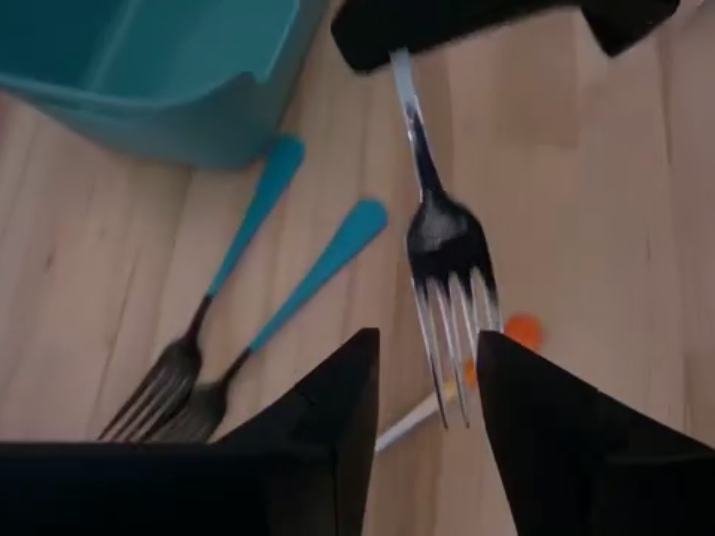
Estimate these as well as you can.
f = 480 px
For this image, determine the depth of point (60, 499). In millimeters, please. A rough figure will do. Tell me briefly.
Around 36 millimetres.

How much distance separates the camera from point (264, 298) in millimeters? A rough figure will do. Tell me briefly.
The camera is 245 millimetres from point (264, 298).

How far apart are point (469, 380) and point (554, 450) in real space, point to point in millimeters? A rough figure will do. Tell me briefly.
Close to 159 millimetres.

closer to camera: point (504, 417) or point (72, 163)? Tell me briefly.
Point (504, 417).

